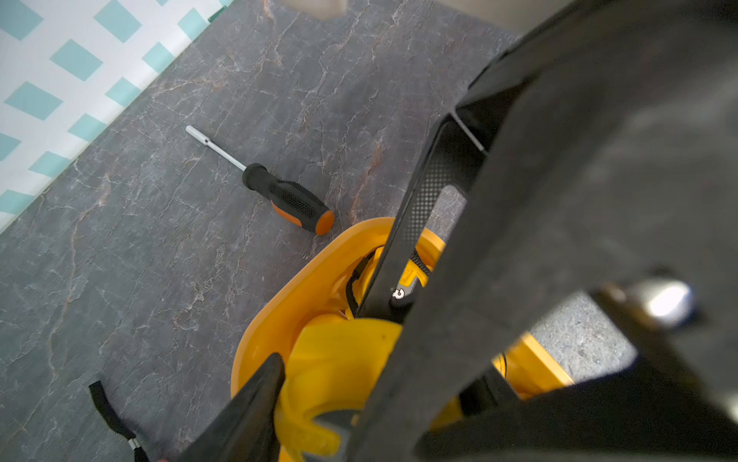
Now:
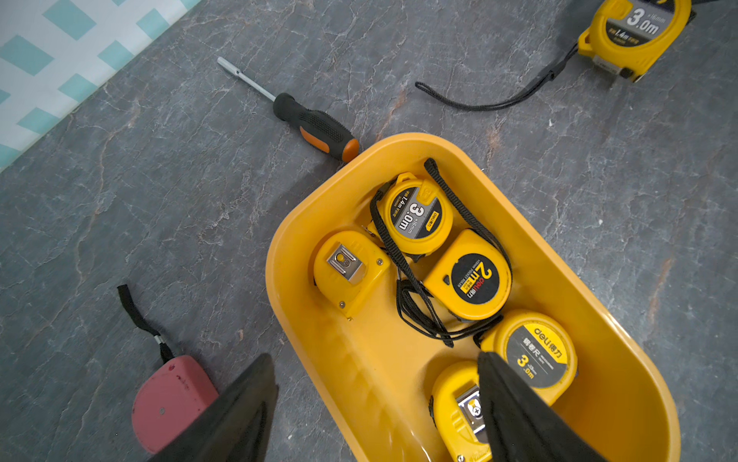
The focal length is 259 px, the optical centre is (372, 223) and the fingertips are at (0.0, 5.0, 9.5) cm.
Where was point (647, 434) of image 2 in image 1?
out of view
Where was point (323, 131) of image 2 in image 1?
[293, 206]
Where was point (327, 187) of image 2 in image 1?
[306, 274]
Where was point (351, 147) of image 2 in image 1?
[325, 219]
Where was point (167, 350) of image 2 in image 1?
[142, 455]
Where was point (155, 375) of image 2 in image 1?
out of view
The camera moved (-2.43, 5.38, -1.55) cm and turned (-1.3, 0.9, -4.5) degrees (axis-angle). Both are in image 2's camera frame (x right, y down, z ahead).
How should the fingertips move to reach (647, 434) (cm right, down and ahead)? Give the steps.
Same point in image 1: out of view, so can't triangulate
Depth by eye ≈ 14.9 cm
Right of the camera ≈ 15.9 cm
Down from the camera ≈ 11.4 cm
Offset = (right, down, depth) − fingertips = (15.9, 11.4, 14.9) − (0.0, 5.0, 9.5) = (15.9, 6.4, 5.4) cm
Between the fingers? no
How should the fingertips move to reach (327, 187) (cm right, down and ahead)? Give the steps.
Same point in image 1: (306, 274)
Lens distortion: small
Corrected for the turn = (306, 274) rotated by (1.3, -0.9, 4.5) degrees = (298, 263)
Parallax in y = 263 − 187 = 76 px
Pixels from centre = 263 − 223 = 40 px
Depth = (focal length × move down − pixels from centre × move ahead) ÷ parallax = (259 × 5.38 − 40 × (-1.55)) ÷ 76 = (1393.42 − (-62)) ÷ 76 = 1455.42 ÷ 76 = 19.2 cm
Right of the camera ≈ -3.3 cm
Down from the camera ≈ -2.5 cm
Offset = (right, down, depth) − fingertips = (-3.3, -2.5, 19.2) − (0.0, 5.0, 9.5) = (-3.3, -7.5, 9.7) cm
Between the fingers? no
